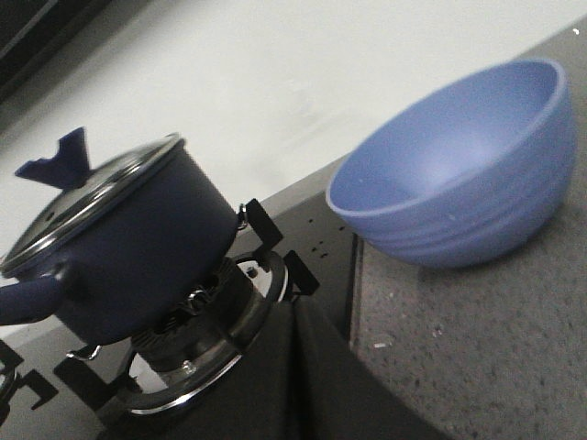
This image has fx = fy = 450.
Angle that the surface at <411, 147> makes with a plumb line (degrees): 13
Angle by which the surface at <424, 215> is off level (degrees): 80
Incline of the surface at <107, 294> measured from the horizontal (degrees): 89
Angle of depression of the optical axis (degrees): 20
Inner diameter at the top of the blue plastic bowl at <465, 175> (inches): 5.7
